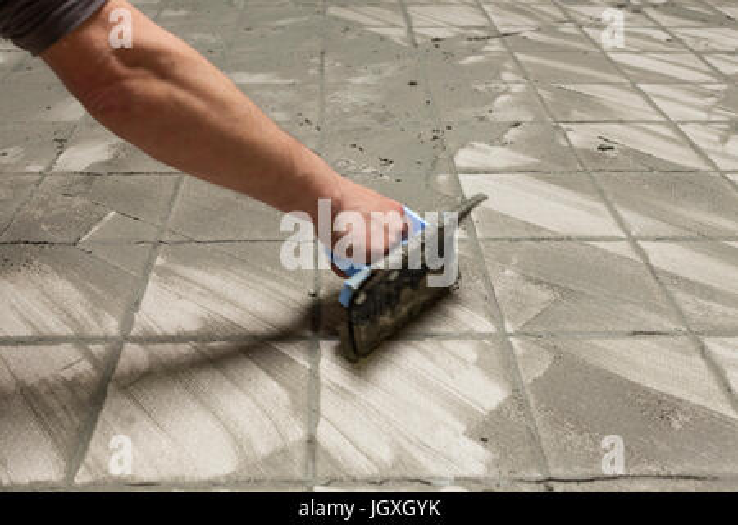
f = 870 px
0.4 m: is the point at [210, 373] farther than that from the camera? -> Yes
